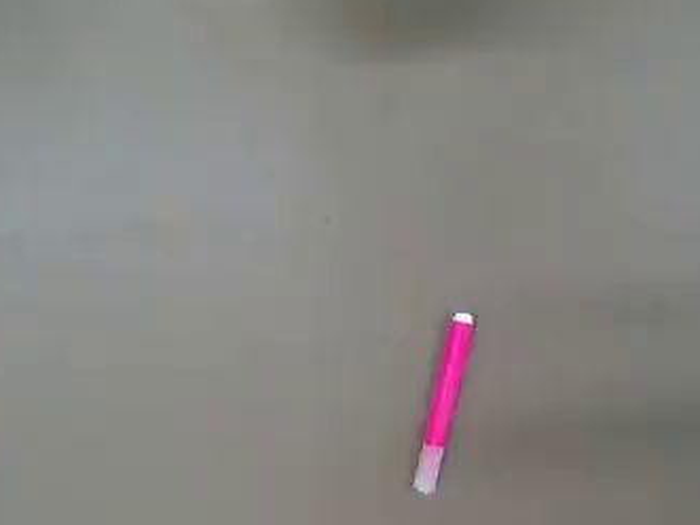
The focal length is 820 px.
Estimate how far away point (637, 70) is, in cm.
55.4
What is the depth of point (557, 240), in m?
0.573
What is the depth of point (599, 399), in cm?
59.0
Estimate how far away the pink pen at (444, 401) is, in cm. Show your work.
Real span ~ 13.3 cm
Endpoints: (421, 493), (466, 314)
Span in pixels = sqrt((466 - 421)**2 + (493 - 314)**2) = 185 px
Distance from the camera = focal length * real span / span in pixels = 820 * 13.3 / 185 = 59.0 cm
